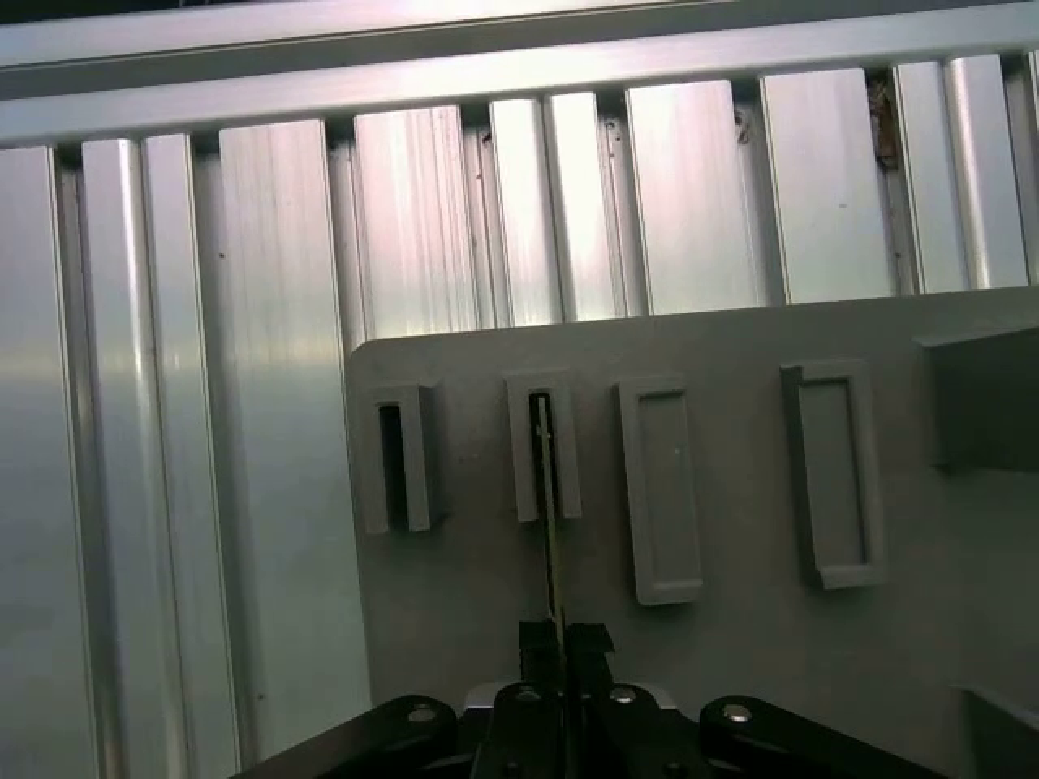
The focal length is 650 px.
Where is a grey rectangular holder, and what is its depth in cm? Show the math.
Location: (828, 404)
Endpoints: (823, 360), (846, 586)
Apparent span = √((846 − 823)² + (586 − 360)²) = 227 px
True span ≈ 5.8 cm
Distance from the camera = focal length × true span ÷ apparent span = 650 × 5.8 ÷ 227 = 16.6 cm
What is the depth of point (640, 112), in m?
0.187
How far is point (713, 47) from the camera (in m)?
0.187
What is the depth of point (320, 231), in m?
0.186
